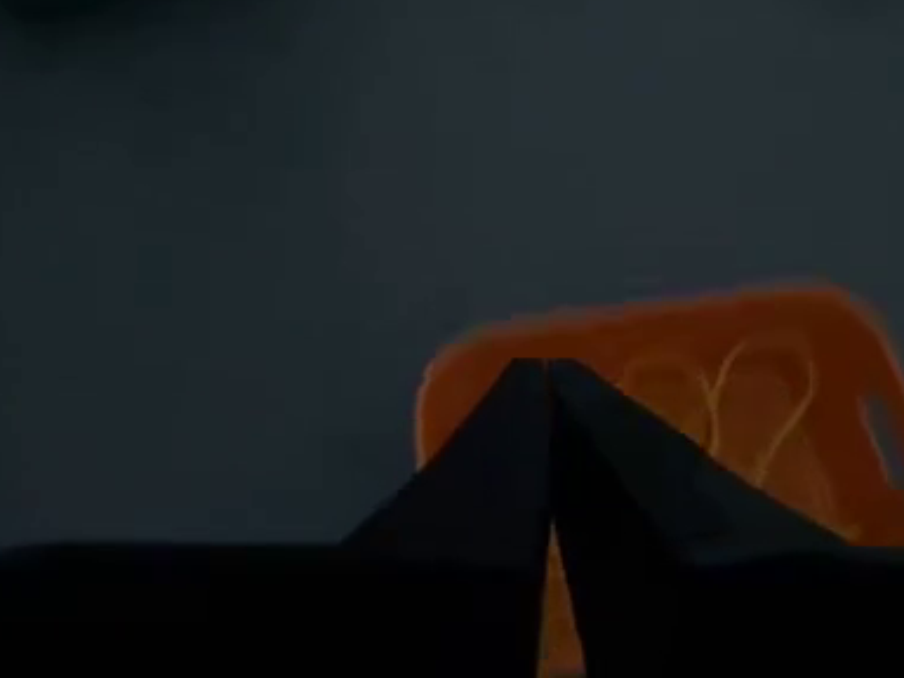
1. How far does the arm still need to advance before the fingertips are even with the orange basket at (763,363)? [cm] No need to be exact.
I'd say 15 centimetres.
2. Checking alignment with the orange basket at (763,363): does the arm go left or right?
I'd say right.
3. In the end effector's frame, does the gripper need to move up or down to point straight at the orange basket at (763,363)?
The gripper should go down.
